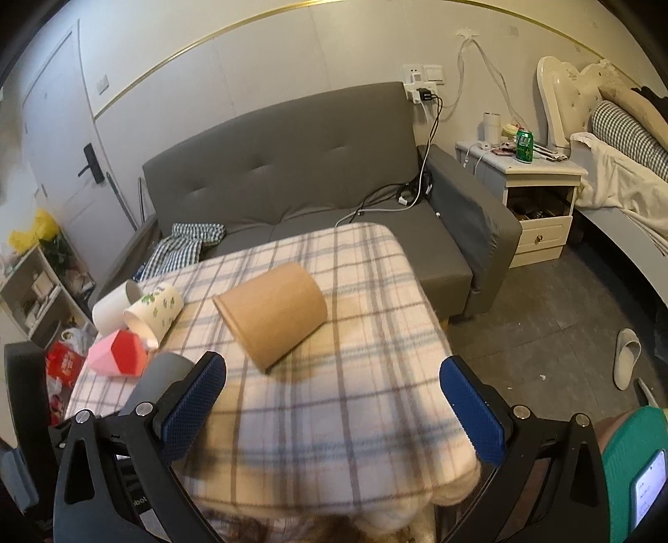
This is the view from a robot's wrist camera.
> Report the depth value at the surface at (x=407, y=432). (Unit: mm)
170 millimetres
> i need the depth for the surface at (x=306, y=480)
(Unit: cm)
15.3 centimetres
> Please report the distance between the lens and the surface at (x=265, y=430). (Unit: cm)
19.2 centimetres
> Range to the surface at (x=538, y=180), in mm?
630 millimetres
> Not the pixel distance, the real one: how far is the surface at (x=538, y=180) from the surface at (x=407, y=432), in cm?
92.2 centimetres
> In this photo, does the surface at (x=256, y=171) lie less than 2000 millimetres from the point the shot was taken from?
Yes
